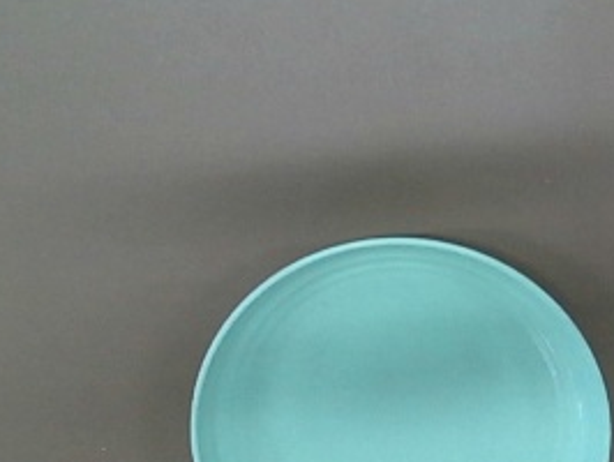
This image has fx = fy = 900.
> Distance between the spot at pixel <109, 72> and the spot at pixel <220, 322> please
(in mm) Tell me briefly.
The distance is about 127mm.
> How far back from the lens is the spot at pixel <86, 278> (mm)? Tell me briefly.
It's about 445mm away.
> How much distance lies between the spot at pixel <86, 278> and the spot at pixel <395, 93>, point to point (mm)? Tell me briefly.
Roughly 173mm in a straight line.
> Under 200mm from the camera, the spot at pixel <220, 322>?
no
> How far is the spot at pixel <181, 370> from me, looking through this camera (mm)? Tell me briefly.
Its depth is about 449mm.
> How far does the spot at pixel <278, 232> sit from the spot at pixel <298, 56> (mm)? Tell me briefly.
Roughly 82mm.
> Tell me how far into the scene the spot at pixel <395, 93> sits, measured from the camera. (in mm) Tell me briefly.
Roughly 407mm.
